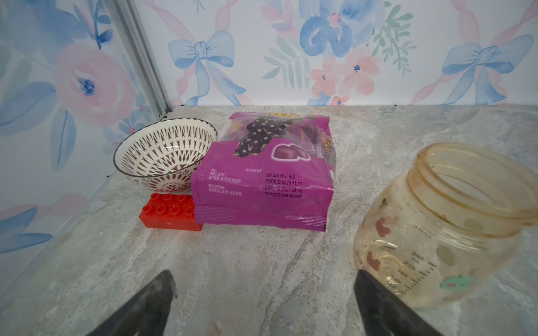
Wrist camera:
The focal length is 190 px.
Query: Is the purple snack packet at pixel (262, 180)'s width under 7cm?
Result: nope
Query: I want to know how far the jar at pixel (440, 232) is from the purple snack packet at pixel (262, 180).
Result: about 12.1cm
